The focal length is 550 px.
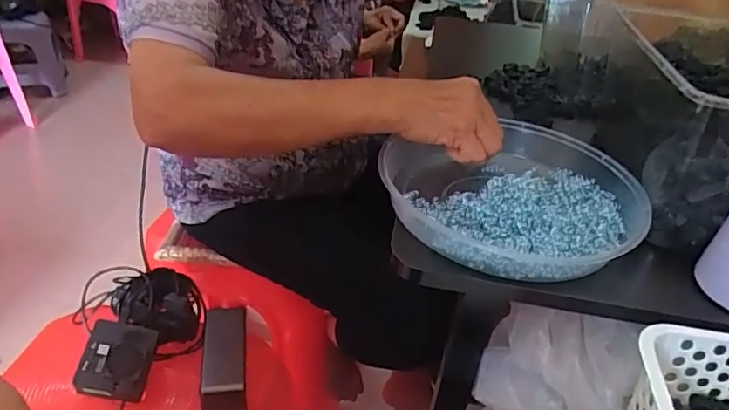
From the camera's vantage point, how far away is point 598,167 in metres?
0.551

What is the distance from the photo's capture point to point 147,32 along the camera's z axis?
0.511 m

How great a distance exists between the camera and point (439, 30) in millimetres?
1431

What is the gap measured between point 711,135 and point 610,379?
0.797 feet

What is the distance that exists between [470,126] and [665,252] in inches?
8.27

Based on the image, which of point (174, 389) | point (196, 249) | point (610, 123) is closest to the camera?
point (174, 389)

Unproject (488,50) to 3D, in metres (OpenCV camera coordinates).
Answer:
(0.316, -0.393, 1.387)

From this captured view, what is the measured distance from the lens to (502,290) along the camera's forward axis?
0.437m

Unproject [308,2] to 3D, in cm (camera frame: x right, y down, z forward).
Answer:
(-7.6, -27.5, 74.0)

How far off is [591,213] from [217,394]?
1.444ft

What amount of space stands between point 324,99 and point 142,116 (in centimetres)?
16.3

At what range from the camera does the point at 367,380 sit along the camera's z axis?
1.102 metres

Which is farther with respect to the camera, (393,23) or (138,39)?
(393,23)

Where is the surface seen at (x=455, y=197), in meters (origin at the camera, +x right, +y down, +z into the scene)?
(0.084, -0.007, 0.505)

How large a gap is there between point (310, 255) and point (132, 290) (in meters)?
0.242

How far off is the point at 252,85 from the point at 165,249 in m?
0.446

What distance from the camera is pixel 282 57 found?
69.6 cm

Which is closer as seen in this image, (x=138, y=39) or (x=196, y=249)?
(x=138, y=39)

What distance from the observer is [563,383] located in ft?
1.506

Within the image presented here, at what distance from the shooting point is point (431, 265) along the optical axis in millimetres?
441

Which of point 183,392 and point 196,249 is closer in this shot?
point 183,392

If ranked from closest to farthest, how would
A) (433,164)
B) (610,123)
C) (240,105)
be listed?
(240,105) < (433,164) < (610,123)

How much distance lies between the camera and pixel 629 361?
0.438m
